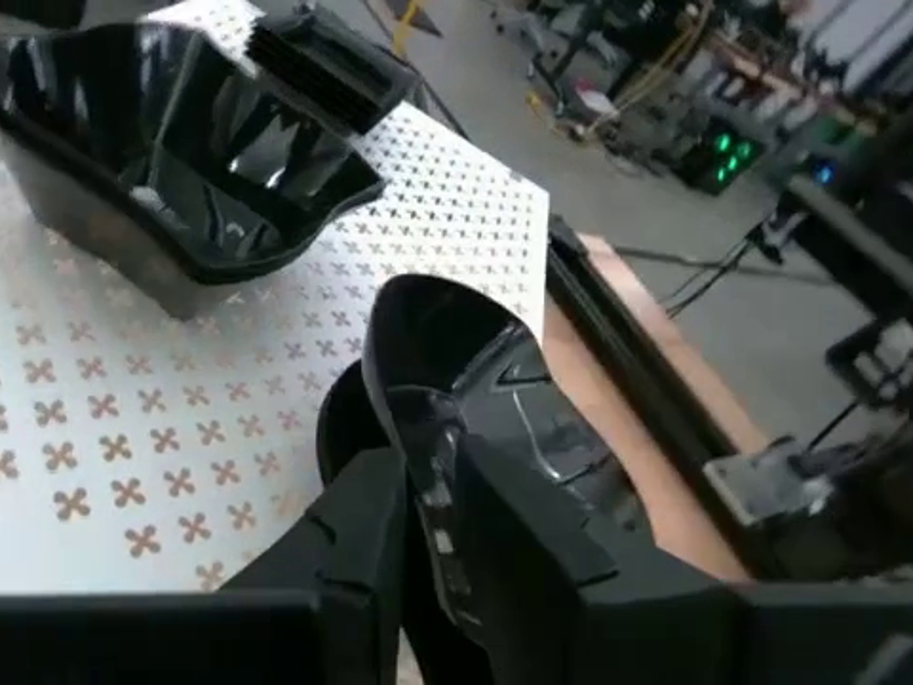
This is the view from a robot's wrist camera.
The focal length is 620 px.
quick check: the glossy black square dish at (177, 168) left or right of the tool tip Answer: left
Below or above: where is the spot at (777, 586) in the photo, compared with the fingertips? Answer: below
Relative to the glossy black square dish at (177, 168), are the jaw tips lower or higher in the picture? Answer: lower
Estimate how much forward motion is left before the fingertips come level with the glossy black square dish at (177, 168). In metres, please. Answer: 0.110
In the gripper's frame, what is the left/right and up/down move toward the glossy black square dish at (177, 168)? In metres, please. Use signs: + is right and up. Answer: [-0.072, 0.042]
